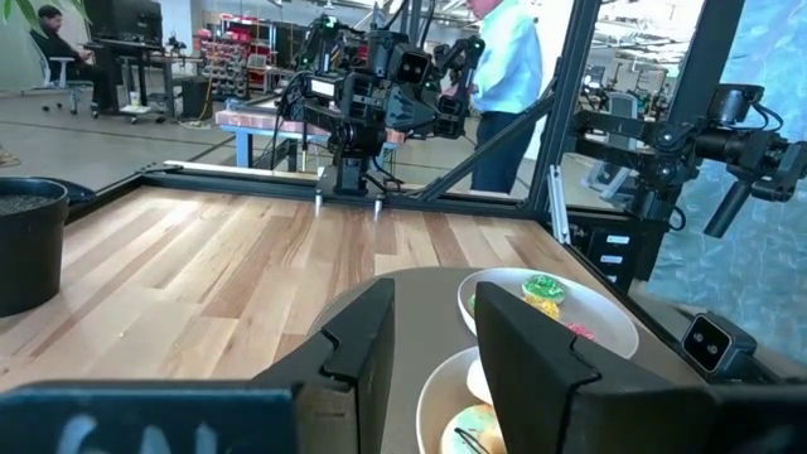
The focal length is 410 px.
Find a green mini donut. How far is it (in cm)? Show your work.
Location: (542, 285)
Endpoints: (526, 282), (564, 293)
Apparent size = sqrt((564 - 526)**2 + (293 - 282)**2) = 40 px
True size ~ 4.7 cm
Distance from the camera = focal length * true size / apparent size = 410 * 4.7 / 40 = 48.2 cm
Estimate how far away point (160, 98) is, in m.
4.197
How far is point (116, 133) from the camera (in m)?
3.855
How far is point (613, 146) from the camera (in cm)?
77.8
